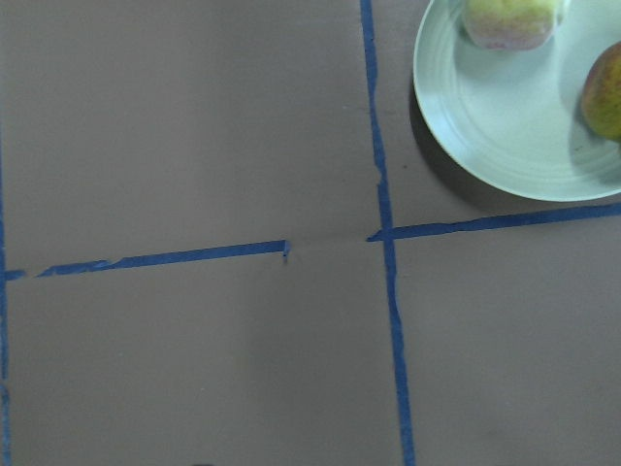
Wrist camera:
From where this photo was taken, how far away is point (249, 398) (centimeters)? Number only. 40.9
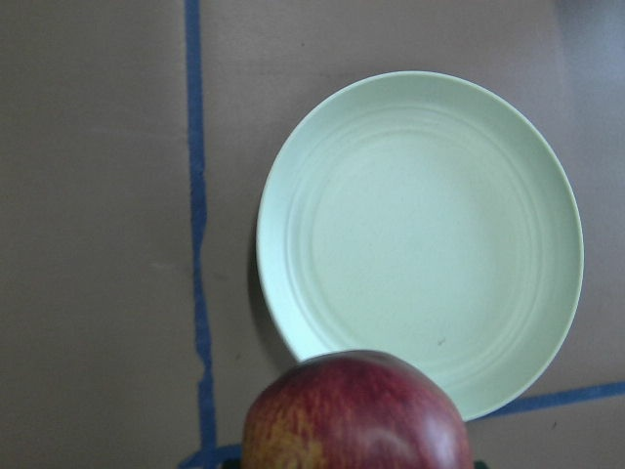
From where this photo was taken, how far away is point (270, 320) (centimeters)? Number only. 29.6
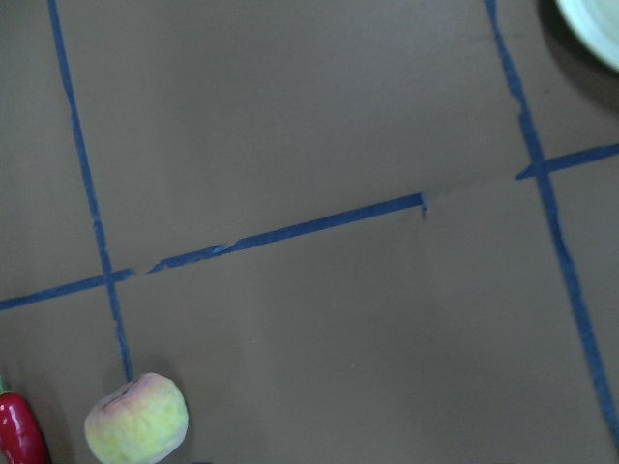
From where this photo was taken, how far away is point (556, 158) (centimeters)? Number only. 34.5
